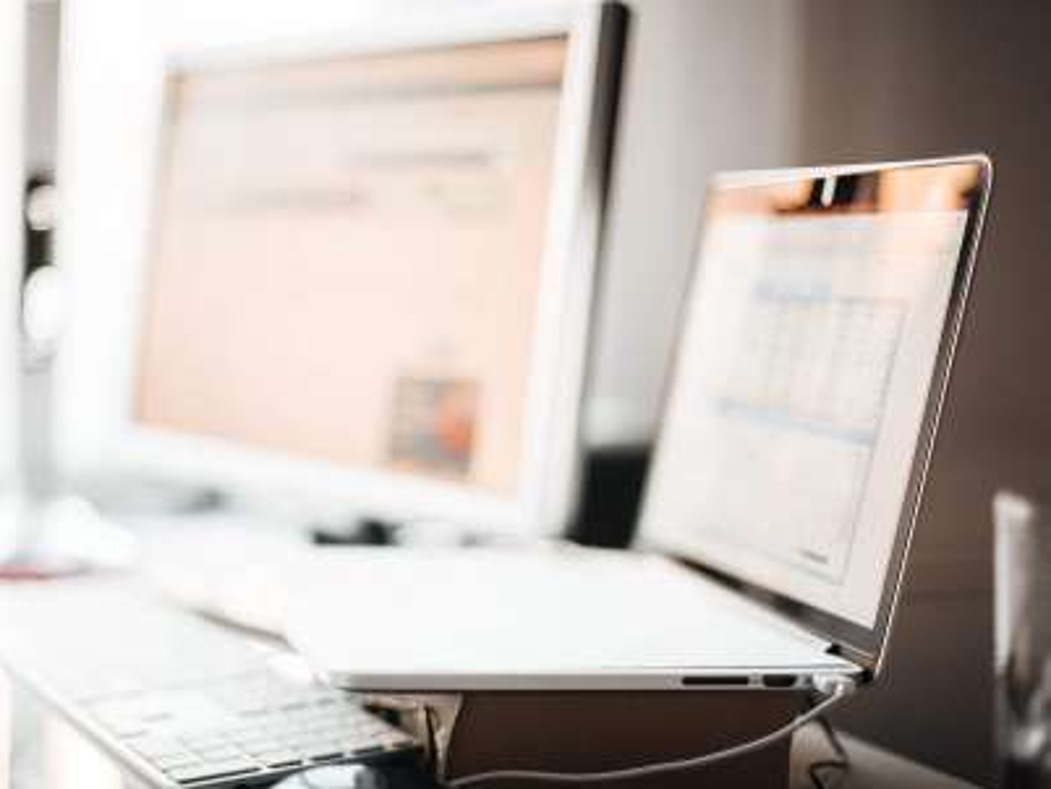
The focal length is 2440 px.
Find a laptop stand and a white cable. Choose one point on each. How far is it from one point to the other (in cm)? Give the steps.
Laptop stand: at (607, 743), depth ≈ 102.3 cm
White cable: at (673, 766), depth ≈ 100.5 cm
Offset across the image ≈ 2.6 cm
Depth offset = 102.3 - 100.5 = 1.8 cm
Total distance = √(offset across the image² + depth offset²) = √(2.6² + 1.8²) = 3.2 cm
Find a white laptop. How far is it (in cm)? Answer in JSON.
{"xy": [720, 471], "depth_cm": 117.3}
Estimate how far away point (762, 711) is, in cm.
103.2
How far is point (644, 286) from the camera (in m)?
1.420
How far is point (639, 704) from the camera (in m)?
1.021
